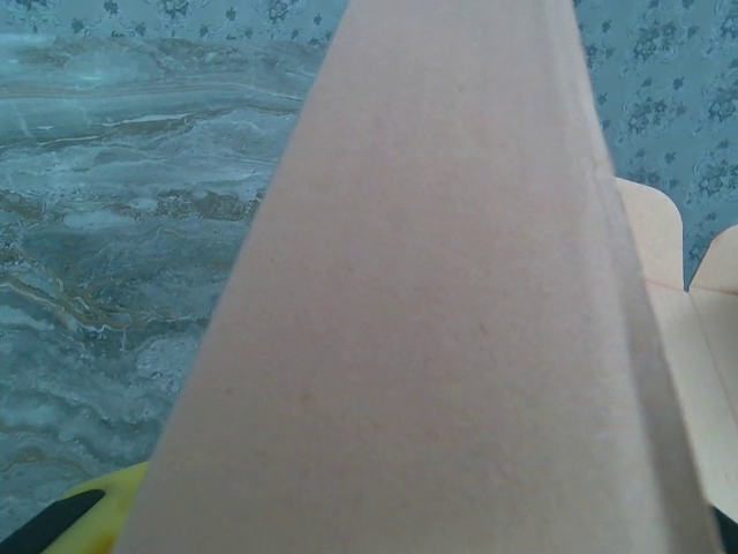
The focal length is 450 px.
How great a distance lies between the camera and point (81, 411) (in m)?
0.218

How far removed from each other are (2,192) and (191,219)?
0.106 m

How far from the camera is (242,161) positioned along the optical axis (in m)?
0.367

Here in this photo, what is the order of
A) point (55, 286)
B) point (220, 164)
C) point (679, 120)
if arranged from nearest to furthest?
point (55, 286), point (220, 164), point (679, 120)

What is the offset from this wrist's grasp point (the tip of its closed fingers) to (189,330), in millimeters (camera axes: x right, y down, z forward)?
(-110, -4, 171)

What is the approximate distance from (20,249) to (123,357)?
0.288 feet

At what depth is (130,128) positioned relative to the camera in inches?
13.34

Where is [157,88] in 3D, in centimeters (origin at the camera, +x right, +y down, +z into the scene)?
(-18.3, -15.9, 37.7)

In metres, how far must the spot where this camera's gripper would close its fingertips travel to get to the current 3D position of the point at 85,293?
0.230

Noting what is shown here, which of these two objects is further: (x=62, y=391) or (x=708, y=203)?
(x=708, y=203)

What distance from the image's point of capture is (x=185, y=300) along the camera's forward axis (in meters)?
0.275

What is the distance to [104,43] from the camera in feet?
1.259

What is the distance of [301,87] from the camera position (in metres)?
0.465

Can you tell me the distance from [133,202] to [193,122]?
104mm

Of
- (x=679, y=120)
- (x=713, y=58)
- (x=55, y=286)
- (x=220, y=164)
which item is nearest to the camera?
(x=55, y=286)

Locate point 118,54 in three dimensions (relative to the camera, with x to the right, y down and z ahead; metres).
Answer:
(-0.219, -0.190, 0.382)

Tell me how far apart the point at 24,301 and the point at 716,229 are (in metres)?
0.667

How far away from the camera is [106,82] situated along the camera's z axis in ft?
1.170

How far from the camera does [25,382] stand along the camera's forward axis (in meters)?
0.216

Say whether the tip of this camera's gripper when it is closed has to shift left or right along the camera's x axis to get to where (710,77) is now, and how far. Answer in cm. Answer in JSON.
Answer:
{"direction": "right", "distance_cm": 37.4}

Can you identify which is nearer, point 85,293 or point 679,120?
point 85,293

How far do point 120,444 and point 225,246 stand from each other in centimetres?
14.0

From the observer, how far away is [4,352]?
0.720 feet

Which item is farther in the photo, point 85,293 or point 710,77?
point 710,77

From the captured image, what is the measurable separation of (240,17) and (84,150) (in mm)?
255

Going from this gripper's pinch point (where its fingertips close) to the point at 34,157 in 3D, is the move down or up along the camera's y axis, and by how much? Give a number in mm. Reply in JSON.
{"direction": "up", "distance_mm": 113}

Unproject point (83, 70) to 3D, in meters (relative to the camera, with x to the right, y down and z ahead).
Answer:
(-0.231, -0.164, 0.354)
